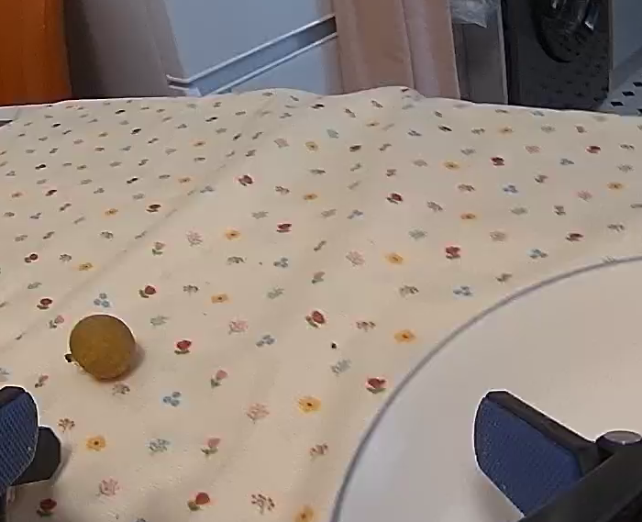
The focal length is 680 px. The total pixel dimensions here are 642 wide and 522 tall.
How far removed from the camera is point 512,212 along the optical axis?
32.1 centimetres

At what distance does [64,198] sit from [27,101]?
726mm

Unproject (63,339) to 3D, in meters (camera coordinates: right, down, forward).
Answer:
(-0.112, 0.035, 0.284)

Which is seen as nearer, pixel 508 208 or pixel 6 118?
pixel 508 208

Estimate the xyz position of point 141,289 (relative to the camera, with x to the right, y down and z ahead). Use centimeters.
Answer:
(-8.3, 1.4, 31.3)

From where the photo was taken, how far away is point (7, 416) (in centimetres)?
10.9

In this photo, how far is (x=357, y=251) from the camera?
0.303 metres

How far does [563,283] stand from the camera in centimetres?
21.3

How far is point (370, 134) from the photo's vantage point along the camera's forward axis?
0.416 metres

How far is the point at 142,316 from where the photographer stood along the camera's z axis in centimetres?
29.6

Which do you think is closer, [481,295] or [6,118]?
[481,295]

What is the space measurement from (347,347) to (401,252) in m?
0.062

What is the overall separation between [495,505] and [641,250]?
15.2cm

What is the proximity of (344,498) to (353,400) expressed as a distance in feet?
0.252

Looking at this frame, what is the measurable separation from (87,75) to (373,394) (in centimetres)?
108.0

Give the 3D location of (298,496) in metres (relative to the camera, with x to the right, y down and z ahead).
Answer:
(-0.006, 0.074, 0.207)

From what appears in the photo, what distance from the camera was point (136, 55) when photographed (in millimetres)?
1025

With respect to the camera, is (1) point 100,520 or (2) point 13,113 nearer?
(1) point 100,520

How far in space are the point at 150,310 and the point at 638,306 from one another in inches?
7.94

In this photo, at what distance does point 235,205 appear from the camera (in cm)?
35.7

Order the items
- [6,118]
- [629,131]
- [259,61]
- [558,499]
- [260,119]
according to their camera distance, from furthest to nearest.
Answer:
1. [259,61]
2. [6,118]
3. [260,119]
4. [629,131]
5. [558,499]

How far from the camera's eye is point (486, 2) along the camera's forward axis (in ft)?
4.554

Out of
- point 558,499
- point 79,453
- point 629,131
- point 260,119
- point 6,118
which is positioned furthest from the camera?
point 6,118
